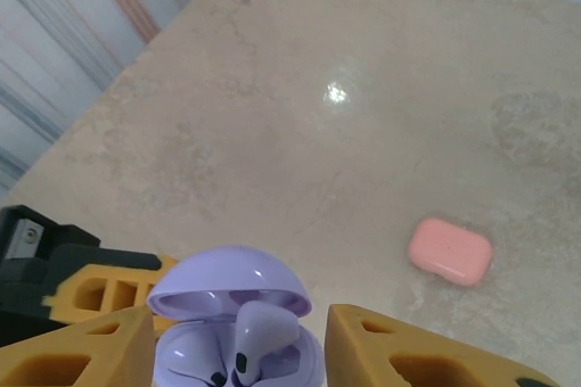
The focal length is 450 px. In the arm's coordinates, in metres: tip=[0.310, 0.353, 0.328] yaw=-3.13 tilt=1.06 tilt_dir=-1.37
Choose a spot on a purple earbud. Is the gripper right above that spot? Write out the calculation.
Purple earbud: pixel (267, 327)
Spot straight below the gripper: (274, 348)
Gap right in the picture ≈ -0.001 m
Gap up in the picture ≈ 0.005 m
Picture right, in the arm's axes = (cos(yaw), sin(yaw)) = (cos(-3.13), sin(-3.13)) = (-1.000, -0.012)
Picture up, in the arm's axes = (-sin(yaw), cos(yaw)) = (0.012, -1.000)
Move = gap right × picture right + gap up × picture up = -0.001 × (-1.000, -0.012) + 0.005 × (0.012, -1.000) = (0.001, -0.005) m
Target = tip + move = (0.310, 0.353) + (0.001, -0.005) = (0.311, 0.348) m
Distance to move = √(0.001² + (-0.005)²) = 0.005 m
Lined up (within 0.02 m)? 0.005 < 0.02, so yes
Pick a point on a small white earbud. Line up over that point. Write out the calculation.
Small white earbud: pixel (193, 355)
Spot straight below the gripper: (274, 348)
Gap right in the picture ≈ -0.023 m
Gap up in the picture ≈ -0.001 m
Picture right, in the arm's axes = (cos(yaw), sin(yaw)) = (cos(-3.13), sin(-3.13)) = (-1.000, -0.012)
Picture up, in the arm's axes = (-sin(yaw), cos(yaw)) = (0.012, -1.000)
Move = gap right × picture right + gap up × picture up = -0.023 × (-1.000, -0.012) + (-0.001) × (0.012, -1.000) = (0.023, 0.001) m
Target = tip + move = (0.310, 0.353) + (0.023, 0.001) = (0.333, 0.354) m
Distance to move = √(0.023² + 0.001²) = 0.023 m
Lined up already (within 0.02 m)? 0.023 ≥ 0.02, so no
